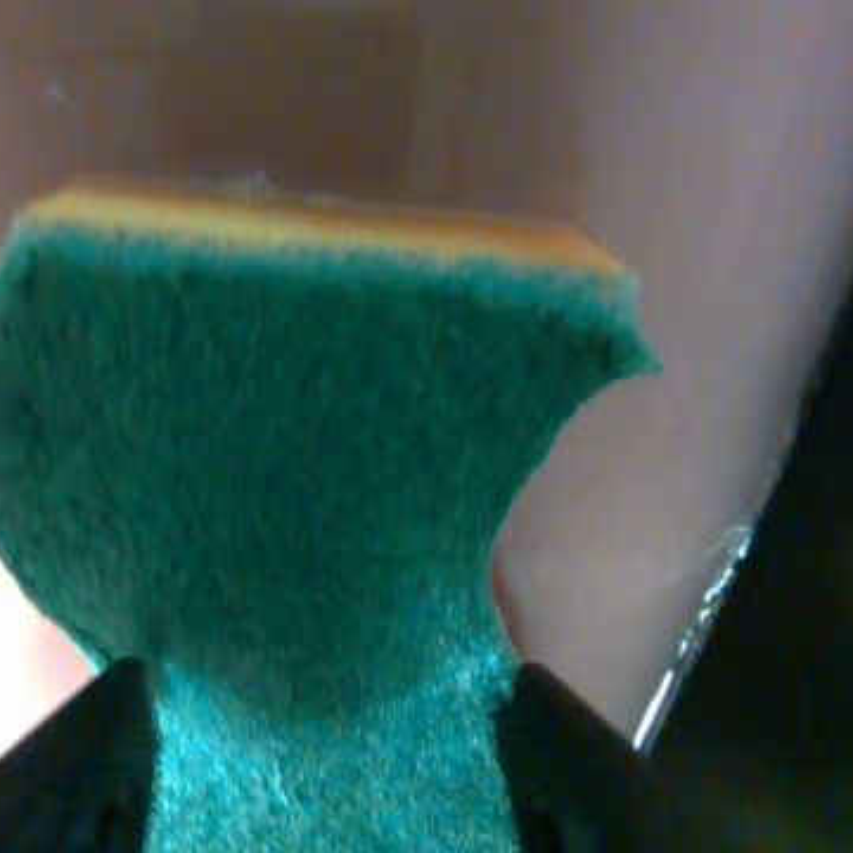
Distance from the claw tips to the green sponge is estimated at 0.04m.
